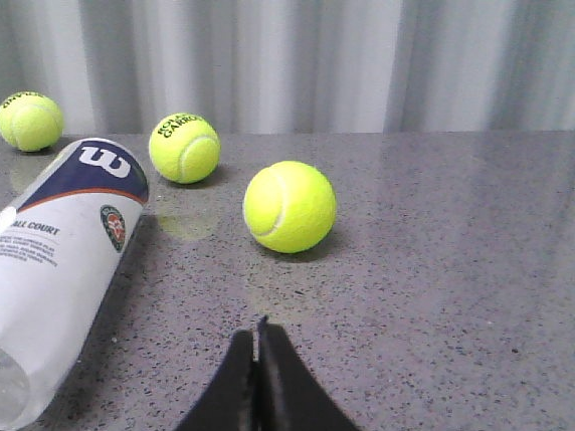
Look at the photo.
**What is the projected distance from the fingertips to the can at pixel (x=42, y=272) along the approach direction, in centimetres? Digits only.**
10.9

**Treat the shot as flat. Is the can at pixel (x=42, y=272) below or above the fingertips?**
above

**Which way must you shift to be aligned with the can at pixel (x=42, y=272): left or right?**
left

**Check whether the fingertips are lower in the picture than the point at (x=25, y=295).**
yes

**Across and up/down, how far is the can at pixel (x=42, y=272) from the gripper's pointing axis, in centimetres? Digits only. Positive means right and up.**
(-9.9, -2.8)

